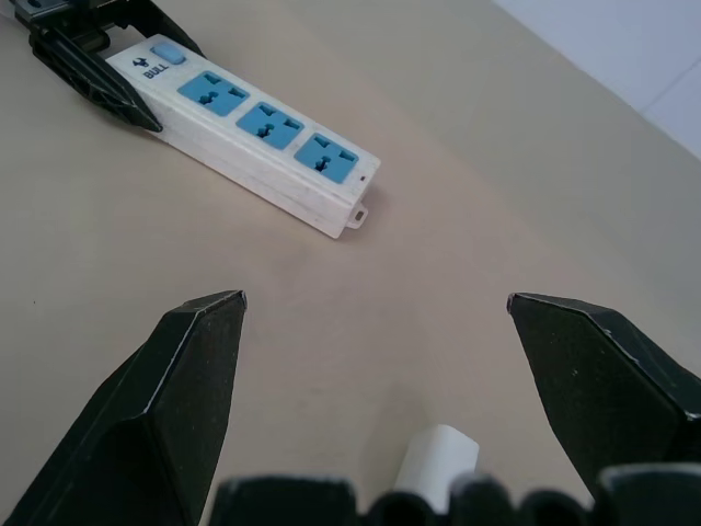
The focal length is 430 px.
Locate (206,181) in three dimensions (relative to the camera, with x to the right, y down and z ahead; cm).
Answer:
(-8.4, -4.9, 26.3)

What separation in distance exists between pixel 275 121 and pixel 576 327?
22.3 cm

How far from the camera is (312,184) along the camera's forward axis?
245 mm

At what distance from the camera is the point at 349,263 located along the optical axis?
27.0cm

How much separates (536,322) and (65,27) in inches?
11.44

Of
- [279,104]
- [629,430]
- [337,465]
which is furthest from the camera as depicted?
[279,104]

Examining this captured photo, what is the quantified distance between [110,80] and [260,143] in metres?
0.087

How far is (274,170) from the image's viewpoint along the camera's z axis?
9.66 inches

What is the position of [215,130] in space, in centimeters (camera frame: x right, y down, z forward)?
(-7.3, -7.4, 24.2)

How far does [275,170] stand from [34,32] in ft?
0.490

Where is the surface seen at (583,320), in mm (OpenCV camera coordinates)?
(41, 10, 74)

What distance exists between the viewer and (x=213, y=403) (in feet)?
0.255

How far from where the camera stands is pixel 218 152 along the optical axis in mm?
253

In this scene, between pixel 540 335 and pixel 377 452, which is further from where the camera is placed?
pixel 377 452

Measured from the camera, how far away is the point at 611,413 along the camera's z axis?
67mm

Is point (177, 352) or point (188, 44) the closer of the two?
point (177, 352)

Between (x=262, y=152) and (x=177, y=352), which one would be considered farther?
(x=262, y=152)

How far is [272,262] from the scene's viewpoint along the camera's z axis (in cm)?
24.9

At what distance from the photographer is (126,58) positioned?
246 mm

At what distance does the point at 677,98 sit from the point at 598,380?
25.27 inches

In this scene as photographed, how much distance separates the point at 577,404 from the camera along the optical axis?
76 millimetres

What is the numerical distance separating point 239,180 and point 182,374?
21.1 centimetres

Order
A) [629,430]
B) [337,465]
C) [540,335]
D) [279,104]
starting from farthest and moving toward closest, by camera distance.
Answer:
[279,104], [337,465], [540,335], [629,430]
